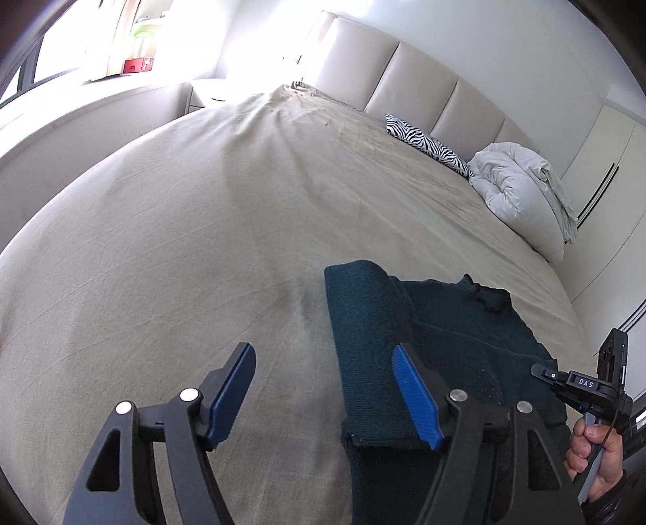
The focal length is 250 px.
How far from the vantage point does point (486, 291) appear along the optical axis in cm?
34.2

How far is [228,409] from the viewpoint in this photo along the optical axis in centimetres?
7.5

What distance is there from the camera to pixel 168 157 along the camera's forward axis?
0.874 feet

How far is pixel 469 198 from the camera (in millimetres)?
914

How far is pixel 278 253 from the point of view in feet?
0.757

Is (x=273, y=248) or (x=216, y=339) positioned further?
(x=273, y=248)

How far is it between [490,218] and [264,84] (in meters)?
1.676

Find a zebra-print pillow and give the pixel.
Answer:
(428, 145)

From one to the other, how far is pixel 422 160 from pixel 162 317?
48.08 inches

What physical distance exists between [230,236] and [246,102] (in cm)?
63.4

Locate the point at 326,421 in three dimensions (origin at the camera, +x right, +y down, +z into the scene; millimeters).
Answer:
(2, 97, 148)

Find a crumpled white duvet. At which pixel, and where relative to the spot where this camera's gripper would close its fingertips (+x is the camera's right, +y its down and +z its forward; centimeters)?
[521, 186], offset (91.9, -46.2, 67.4)

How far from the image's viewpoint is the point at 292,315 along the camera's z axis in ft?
0.635

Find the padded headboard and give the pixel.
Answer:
(404,69)

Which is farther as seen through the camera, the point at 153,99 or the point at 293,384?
the point at 153,99

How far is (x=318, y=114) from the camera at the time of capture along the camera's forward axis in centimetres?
78.3

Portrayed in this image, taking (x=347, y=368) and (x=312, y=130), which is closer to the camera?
(x=347, y=368)

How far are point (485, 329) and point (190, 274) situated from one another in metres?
0.364

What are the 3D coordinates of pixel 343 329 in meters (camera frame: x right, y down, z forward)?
(0.016, 0.039, 0.187)

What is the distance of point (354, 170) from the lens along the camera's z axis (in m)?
0.469
